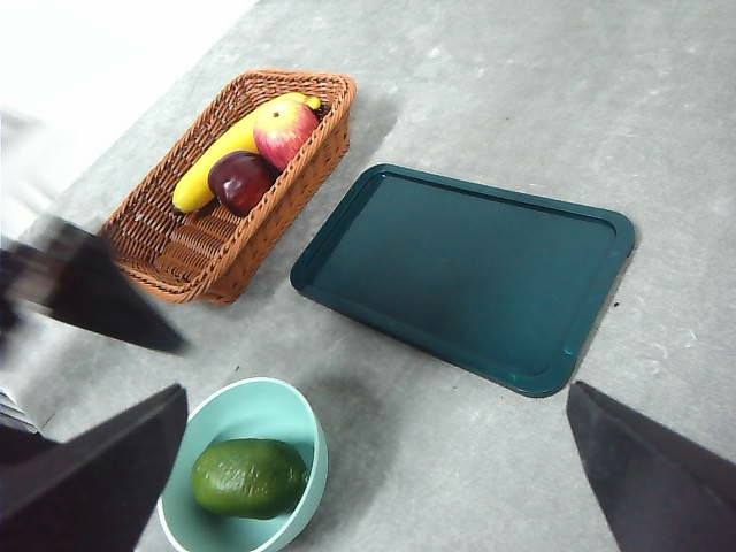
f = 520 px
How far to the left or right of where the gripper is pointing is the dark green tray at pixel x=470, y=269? right 7.6 centimetres
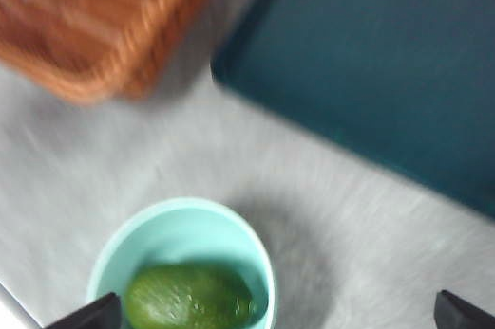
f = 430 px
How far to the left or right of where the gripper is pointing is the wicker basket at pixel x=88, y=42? left 17.1 centimetres
